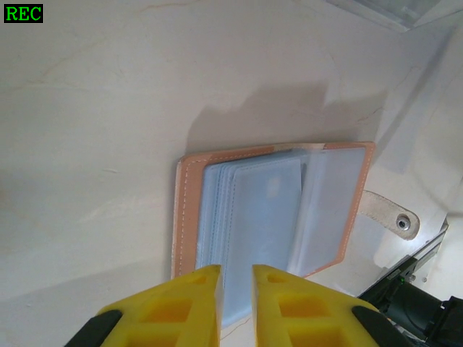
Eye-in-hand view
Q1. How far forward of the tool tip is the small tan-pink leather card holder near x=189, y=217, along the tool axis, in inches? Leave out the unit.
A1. 1.5

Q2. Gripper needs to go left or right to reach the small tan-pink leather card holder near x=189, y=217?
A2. left

